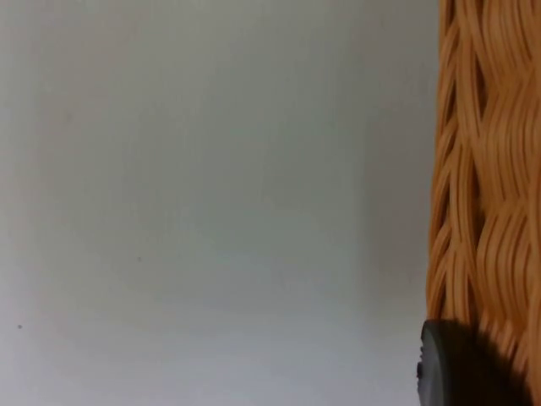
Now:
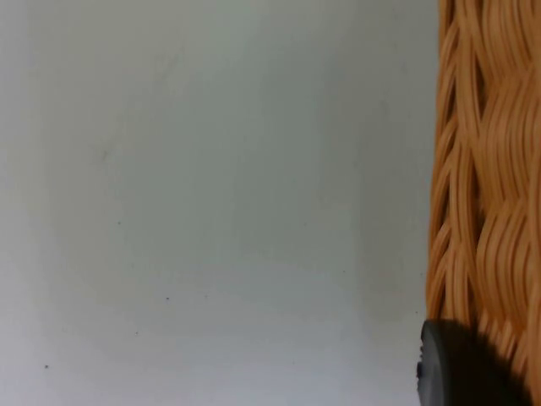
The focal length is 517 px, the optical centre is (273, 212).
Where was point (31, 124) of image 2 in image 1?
out of view
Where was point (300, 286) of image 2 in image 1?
[277, 248]
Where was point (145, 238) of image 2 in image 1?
[118, 204]
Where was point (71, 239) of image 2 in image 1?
[42, 208]
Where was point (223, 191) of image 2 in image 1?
[196, 155]
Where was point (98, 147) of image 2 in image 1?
[64, 114]
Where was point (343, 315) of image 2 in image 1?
[321, 275]
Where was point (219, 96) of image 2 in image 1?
[188, 57]
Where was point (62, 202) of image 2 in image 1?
[31, 171]
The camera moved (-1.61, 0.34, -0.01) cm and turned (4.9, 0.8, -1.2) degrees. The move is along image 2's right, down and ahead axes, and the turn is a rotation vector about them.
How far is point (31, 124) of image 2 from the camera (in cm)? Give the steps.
Same point in image 1: out of view, so can't triangulate
Estimated depth ≈ 21.7 cm
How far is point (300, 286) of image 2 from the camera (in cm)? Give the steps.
Same point in image 1: (277, 248)
Lens distortion: small
Corrected for the turn = (277, 248) rotated by (-4.9, -0.8, 1.2) degrees = (269, 293)
Shift in x = 269 - 300 = -31 px
Pixels from centre = 269 - 273 = -4 px
Depth = (focal length × move right - pixels from centre × move ahead) / shift = (517 × (-1.61) - (-4) × (-0.01)) / (-31) = (-832.37 - 0.04) / (-31) = -832.41 / (-31) = 26.9 cm
